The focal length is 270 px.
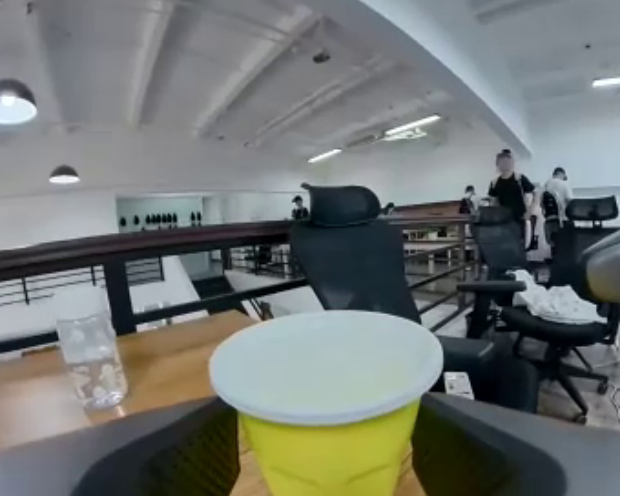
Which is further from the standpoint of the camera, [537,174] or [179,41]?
[537,174]

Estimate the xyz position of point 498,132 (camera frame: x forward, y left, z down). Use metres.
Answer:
(3.181, -2.557, -1.629)

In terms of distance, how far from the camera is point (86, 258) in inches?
23.70

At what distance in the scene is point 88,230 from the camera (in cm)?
490.6

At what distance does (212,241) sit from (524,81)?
18.285 ft

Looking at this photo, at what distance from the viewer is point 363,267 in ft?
3.05

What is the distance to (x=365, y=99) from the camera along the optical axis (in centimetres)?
474.0

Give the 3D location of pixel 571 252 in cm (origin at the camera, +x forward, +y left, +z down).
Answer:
(128.2, -158.8, 0.5)

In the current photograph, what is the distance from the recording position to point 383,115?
535.0 centimetres

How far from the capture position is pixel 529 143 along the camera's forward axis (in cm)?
393.8

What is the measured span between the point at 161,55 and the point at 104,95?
150.7cm

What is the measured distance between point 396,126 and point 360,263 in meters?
5.41

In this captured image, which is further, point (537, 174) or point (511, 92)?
point (537, 174)

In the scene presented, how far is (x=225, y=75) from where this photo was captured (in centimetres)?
408.2

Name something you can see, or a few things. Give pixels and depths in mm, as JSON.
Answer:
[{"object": "yellow cup", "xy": [330, 438], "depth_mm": 61}]

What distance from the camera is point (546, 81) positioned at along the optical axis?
11.104 feet

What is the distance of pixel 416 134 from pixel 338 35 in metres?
2.84

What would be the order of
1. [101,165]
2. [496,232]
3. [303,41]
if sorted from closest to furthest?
[496,232]
[303,41]
[101,165]
